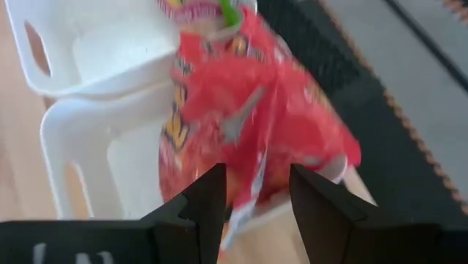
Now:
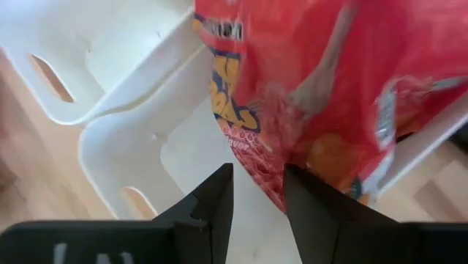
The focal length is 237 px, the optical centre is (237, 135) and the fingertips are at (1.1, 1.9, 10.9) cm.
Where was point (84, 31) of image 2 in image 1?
[82, 21]
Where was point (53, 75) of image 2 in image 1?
[40, 47]
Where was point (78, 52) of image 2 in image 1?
[70, 35]
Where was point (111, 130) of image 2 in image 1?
[77, 112]
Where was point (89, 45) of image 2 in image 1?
[82, 35]
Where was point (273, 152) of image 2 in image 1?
[181, 171]
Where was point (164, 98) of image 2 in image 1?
[129, 103]
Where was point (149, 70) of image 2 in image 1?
[127, 79]
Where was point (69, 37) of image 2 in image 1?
[67, 21]
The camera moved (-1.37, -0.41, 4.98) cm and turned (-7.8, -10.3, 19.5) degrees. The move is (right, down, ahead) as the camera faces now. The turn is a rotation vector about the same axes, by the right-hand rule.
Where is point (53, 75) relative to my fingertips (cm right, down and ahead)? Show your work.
Same point in image 1: (40, 47)
Lens distortion: small
Without the rotation = (40, 47) rotated by (7.8, 10.3, -19.5) degrees = (76, 82)
Disparity in x = 76 - 53 = 23 px
Pixels from centre = 76 - 237 = -161 px
Depth = (focal length * move right - pixels from centre * move ahead) / disparity = (237 * (-1.37) - (-161) * 4.98) / 23 = (-324.69 - (-801.78)) / 23 = 477.09 / 23 = 20.7 cm
Right of the camera ≈ -16.3 cm
Down from the camera ≈ -5.3 cm
Offset = (right, down, depth) - fingertips = (-16.3, -5.3, 20.7) - (1.1, 1.9, 10.9) = (-17.4, -7.2, 9.8) cm
Between the fingers? no
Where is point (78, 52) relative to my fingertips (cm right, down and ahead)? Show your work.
Same point in image 1: (70, 35)
Lens distortion: small
Without the rotation = (70, 35) rotated by (7.8, 10.3, -19.5) degrees = (94, 62)
Disparity in x = 94 - 78 = 16 px
Pixels from centre = 94 - 237 = -143 px
Depth = (focal length * move right - pixels from centre * move ahead) / disparity = (237 * (-1.37) - (-143) * 4.98) / 16 = (-324.69 - (-712.14)) / 16 = 387.45 / 16 = 24.2 cm
Right of the camera ≈ -16.4 cm
Down from the camera ≈ -8.5 cm
Offset = (right, down, depth) - fingertips = (-16.4, -8.5, 24.2) - (1.1, 1.9, 10.9) = (-17.5, -10.4, 13.3) cm
Between the fingers? no
